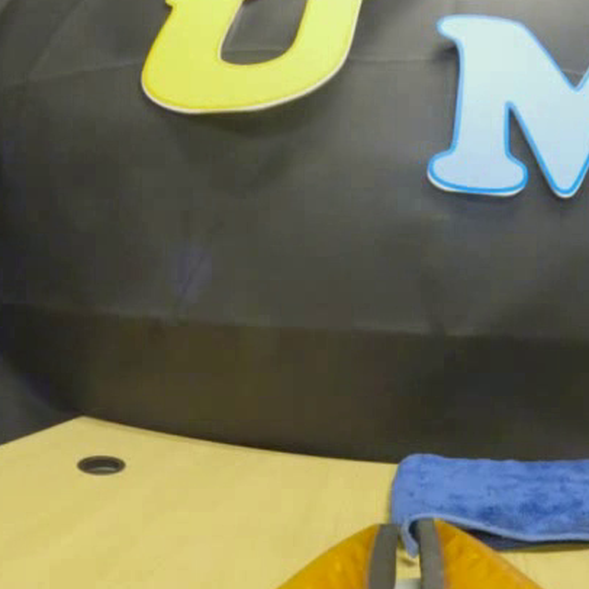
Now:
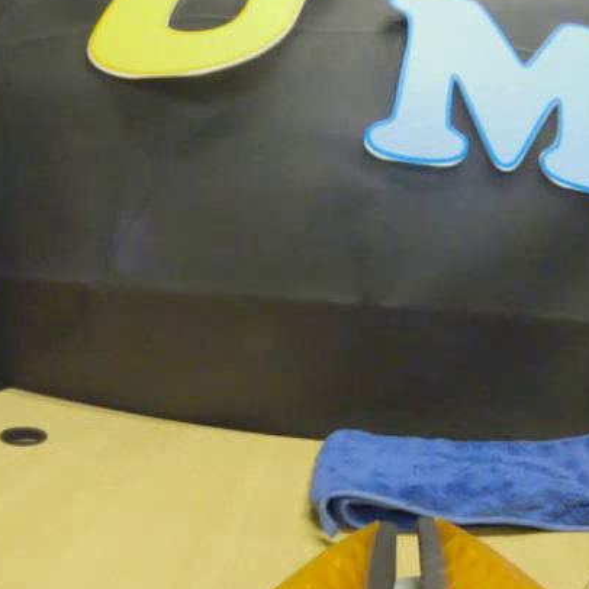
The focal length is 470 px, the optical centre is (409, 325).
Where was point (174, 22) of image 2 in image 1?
[227, 54]
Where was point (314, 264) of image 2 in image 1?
[384, 294]
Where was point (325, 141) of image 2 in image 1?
[387, 173]
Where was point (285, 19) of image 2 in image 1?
[338, 50]
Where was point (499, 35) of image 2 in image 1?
[547, 58]
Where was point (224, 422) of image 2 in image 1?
[299, 448]
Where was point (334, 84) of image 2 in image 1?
[390, 115]
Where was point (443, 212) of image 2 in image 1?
[506, 240]
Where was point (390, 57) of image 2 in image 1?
[444, 85]
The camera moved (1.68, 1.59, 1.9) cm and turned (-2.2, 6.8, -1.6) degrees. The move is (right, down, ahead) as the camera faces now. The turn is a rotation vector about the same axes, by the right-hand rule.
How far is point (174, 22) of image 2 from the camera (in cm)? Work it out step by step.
Same point in image 1: (227, 54)
Lens distortion: too large to triangulate
Depth by eye ≈ 46.6 cm
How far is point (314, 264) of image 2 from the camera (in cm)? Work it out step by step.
Same point in image 1: (384, 294)
Lens distortion: too large to triangulate
Depth by eye ≈ 54.8 cm
